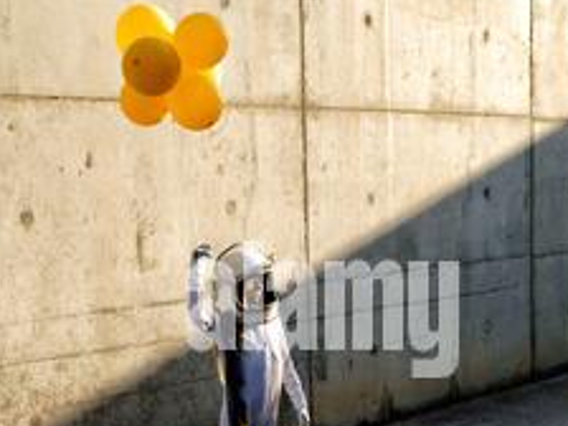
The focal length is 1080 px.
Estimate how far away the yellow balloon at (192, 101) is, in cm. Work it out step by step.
Edges: (196, 72), (196, 131)
Physical size ≈ 30.0 cm
Size in pixels = 131 - 72 = 59 px
Depth = focal length · physical size / size in pixels = 1080 · 30.0 / 59 = 549.2 cm
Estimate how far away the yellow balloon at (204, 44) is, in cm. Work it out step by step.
Edges: (201, 12), (201, 70)
Physical size ≈ 28.1 cm
Size in pixels = 70 - 12 = 58 px
Depth = focal length · physical size / size in pixels = 1080 · 28.1 / 58 = 523.2 cm
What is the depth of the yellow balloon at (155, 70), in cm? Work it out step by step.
Edges: (121, 65), (182, 65)
Physical size ≈ 29.4 cm
Size in pixels = 182 - 121 = 61 px
Depth = focal length · physical size / size in pixels = 1080 · 29.4 / 61 = 520.5 cm
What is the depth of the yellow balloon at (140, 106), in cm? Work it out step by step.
Edges: (119, 106), (168, 106)
Physical size ≈ 24.2 cm
Size in pixels = 168 - 119 = 49 px
Depth = focal length · physical size / size in pixels = 1080 · 24.2 / 49 = 533.4 cm
